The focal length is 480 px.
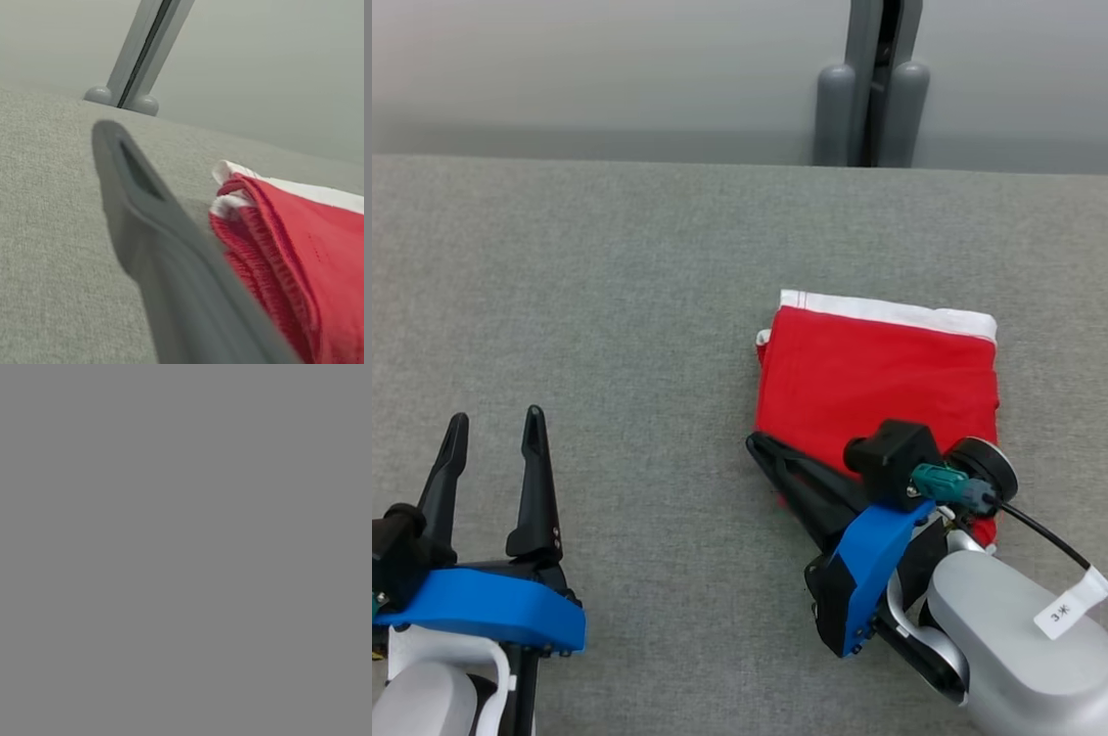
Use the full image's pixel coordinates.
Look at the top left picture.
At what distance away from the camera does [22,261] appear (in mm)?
228

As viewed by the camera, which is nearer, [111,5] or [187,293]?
[187,293]

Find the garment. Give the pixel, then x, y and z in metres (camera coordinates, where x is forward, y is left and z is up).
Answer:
[353, 252], at (0.266, -0.076, -0.031)

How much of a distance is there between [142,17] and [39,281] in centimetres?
50.9

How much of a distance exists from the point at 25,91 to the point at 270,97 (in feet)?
1.648

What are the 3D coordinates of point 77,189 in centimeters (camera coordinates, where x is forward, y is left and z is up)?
(28.9, 6.1, -0.6)

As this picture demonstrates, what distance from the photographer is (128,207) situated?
0.084 meters

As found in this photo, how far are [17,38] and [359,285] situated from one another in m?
0.529

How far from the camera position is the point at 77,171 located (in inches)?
12.00

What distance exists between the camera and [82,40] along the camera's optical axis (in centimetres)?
64.7

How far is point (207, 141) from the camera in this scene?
42.6 centimetres

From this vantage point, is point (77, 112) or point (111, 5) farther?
point (111, 5)

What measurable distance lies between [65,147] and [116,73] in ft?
1.307

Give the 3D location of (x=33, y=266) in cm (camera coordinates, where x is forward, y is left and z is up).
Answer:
(22.9, 6.9, -4.2)

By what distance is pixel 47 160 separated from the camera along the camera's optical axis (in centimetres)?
30.1

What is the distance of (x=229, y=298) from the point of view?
7.4 centimetres

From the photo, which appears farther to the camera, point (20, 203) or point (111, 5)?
point (111, 5)

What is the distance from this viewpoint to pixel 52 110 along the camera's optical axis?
0.358 metres
